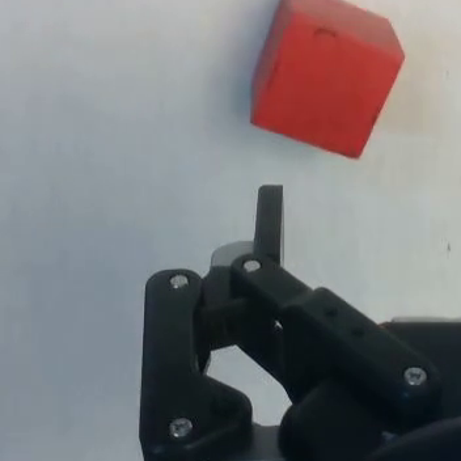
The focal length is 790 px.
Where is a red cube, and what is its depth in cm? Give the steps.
Pixel: (331, 55)
Endpoints: (264, 49), (388, 93)
Apparent span = √((388 − 264)² + (93 − 49)²) = 132 px
True span ≈ 5.8 cm
Distance = focal length × true span / apparent span = 790 × 5.8 / 132 = 34.7 cm
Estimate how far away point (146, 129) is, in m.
0.386
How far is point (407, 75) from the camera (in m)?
0.379
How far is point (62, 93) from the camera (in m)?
0.374
